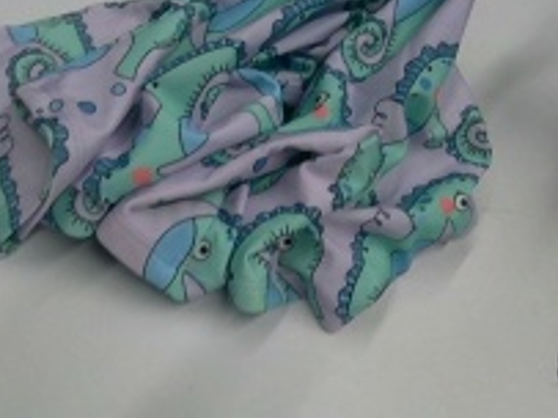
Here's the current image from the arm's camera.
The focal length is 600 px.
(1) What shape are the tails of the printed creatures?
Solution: Curled into spirals
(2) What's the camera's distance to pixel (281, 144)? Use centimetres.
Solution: Around 25.2 centimeters
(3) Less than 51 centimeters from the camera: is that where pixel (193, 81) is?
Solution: Yes
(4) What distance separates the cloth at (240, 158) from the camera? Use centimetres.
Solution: Around 25.1 centimeters
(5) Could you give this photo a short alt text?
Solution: A crumpled lavender fabric printed with green cartoon seahorses lies on a pale surface.
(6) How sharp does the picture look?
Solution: Slightly soft and low-resolution
